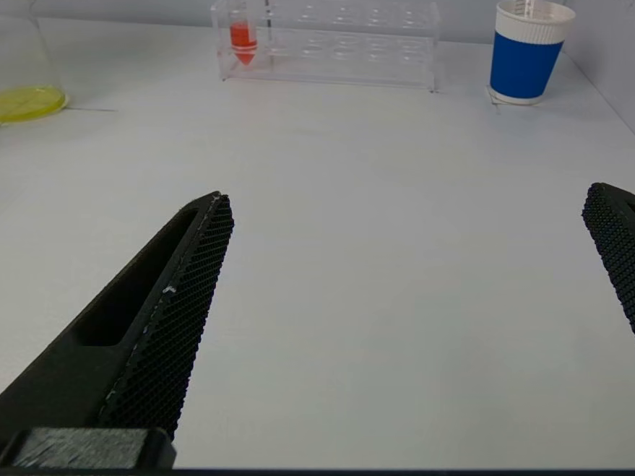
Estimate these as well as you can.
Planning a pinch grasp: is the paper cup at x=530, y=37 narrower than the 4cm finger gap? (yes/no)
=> No
